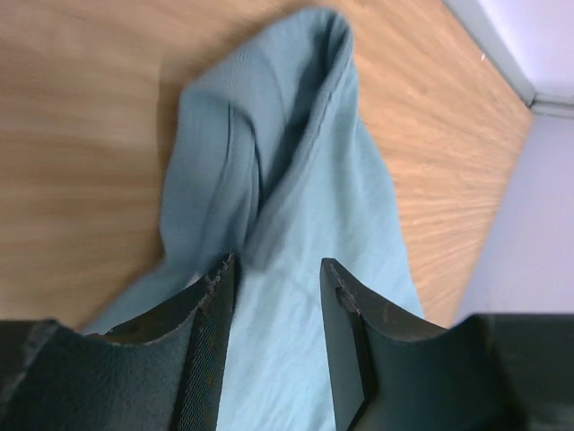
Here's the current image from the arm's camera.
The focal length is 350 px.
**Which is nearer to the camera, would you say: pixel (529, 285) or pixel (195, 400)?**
Pixel (195, 400).

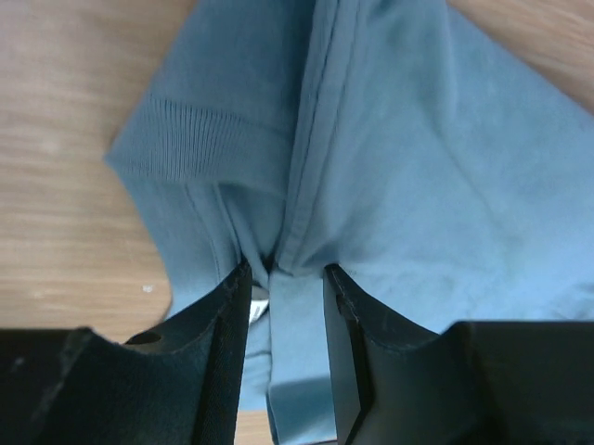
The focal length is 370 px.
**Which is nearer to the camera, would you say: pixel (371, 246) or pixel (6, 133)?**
Pixel (6, 133).

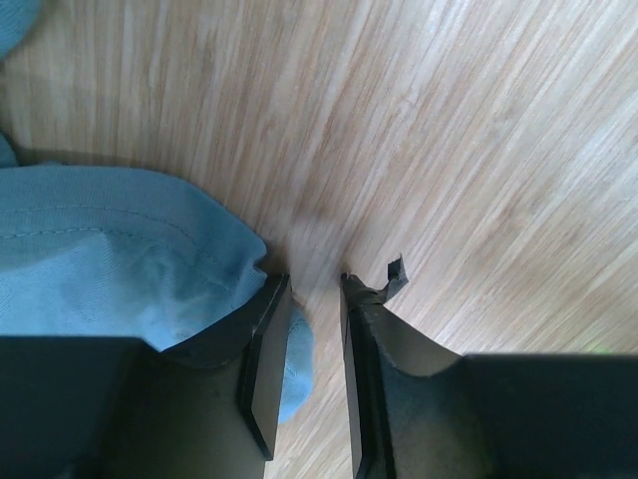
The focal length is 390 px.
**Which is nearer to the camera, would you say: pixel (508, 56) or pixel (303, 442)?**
Pixel (508, 56).

